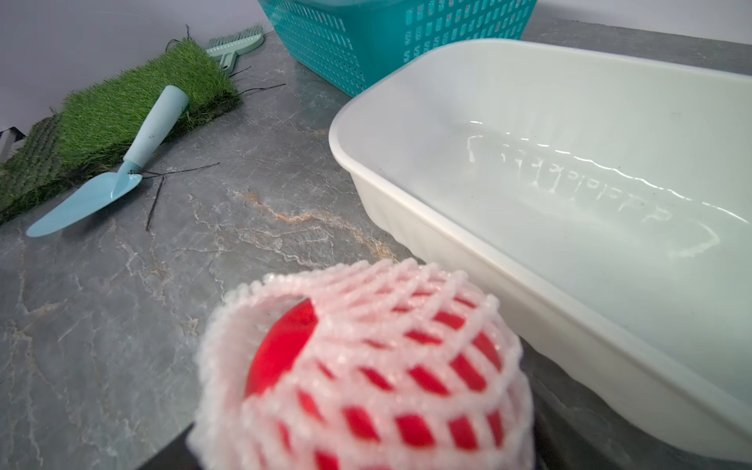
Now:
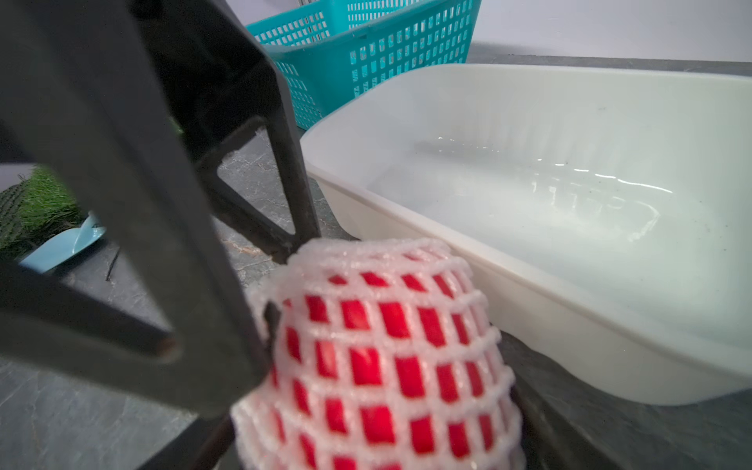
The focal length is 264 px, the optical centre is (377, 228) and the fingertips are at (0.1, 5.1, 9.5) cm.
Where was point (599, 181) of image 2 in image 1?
[653, 192]
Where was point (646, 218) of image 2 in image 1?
[699, 239]
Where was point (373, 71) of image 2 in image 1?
[427, 33]
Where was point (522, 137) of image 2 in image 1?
[569, 136]
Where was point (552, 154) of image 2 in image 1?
[602, 157]
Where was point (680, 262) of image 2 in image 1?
[733, 293]
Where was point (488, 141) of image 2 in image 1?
[532, 133]
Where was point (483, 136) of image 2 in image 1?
[526, 127]
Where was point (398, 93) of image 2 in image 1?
[441, 68]
